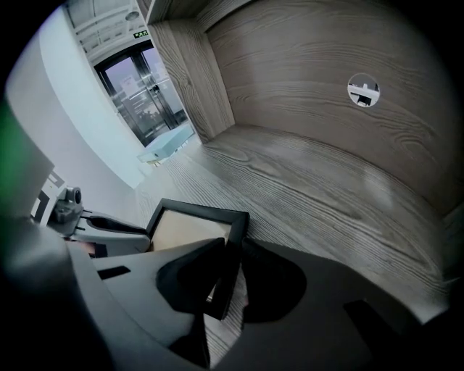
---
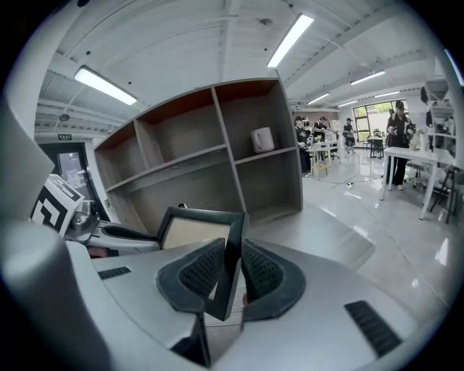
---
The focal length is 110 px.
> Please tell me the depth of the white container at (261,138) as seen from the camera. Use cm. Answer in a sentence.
The depth of the white container at (261,138) is 38.5 cm.
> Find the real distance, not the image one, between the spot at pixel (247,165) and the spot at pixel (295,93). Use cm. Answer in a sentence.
The direct distance between the spot at pixel (247,165) and the spot at pixel (295,93) works out to 440.9 cm.
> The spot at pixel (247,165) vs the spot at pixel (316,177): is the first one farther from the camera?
no
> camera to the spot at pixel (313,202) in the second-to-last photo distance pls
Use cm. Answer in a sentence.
As far as I can tell, the spot at pixel (313,202) in the second-to-last photo is 11.8 cm from the camera.
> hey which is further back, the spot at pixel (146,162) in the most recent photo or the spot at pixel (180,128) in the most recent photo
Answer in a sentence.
Comparing how far the spot at pixel (146,162) in the most recent photo and the spot at pixel (180,128) in the most recent photo are from the camera, the farther is the spot at pixel (180,128) in the most recent photo.
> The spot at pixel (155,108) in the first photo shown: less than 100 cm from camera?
no
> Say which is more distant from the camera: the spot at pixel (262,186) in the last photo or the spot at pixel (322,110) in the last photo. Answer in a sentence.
Comparing the spot at pixel (262,186) in the last photo with the spot at pixel (322,110) in the last photo, the object at greater depth is the spot at pixel (322,110) in the last photo.
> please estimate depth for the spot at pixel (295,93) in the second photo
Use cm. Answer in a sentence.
The spot at pixel (295,93) in the second photo appears at a camera distance of 285.2 cm.
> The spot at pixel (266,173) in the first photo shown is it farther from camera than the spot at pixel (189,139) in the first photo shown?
no
